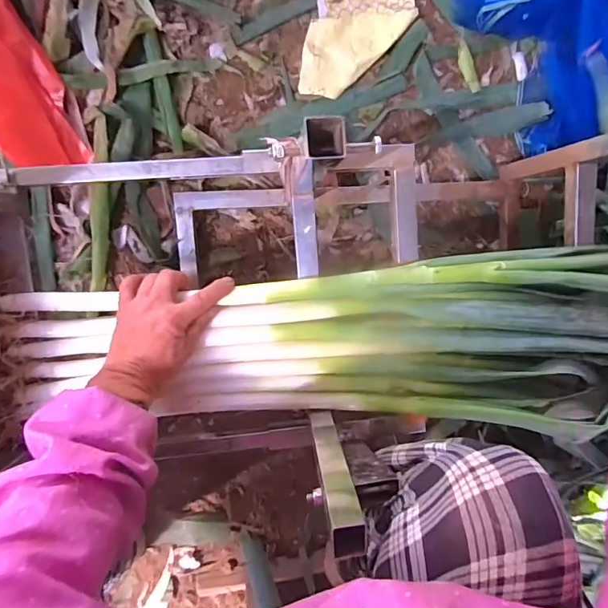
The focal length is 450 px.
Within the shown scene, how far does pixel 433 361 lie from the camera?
516 mm

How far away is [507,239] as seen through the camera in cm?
71.4

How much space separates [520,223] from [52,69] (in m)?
0.712

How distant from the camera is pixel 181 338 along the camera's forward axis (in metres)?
0.485

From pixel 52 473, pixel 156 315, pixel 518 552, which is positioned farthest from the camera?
pixel 156 315

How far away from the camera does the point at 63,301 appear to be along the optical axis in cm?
53.4

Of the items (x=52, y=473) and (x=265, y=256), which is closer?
(x=52, y=473)

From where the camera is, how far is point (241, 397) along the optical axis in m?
0.550

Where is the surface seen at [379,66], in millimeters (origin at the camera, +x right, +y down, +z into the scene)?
(124, -383, 725)

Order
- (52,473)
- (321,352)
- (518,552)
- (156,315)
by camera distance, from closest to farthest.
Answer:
1. (518,552)
2. (52,473)
3. (156,315)
4. (321,352)

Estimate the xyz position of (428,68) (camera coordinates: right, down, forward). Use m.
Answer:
(0.202, -0.379, 0.717)

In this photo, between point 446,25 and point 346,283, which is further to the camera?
point 446,25

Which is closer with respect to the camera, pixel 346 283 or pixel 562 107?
pixel 346 283

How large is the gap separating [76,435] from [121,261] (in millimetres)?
390

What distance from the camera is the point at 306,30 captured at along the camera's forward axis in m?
0.723

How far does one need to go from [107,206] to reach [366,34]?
0.482 metres

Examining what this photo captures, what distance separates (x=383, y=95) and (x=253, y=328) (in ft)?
1.530

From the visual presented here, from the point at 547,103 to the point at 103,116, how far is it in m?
0.686

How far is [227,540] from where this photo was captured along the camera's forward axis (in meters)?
0.740

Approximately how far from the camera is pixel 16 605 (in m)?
0.286

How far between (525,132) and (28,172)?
71.7 cm

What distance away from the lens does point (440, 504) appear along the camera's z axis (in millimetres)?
321

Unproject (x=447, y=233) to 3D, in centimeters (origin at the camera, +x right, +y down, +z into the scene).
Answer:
(23.9, -11.6, 73.4)
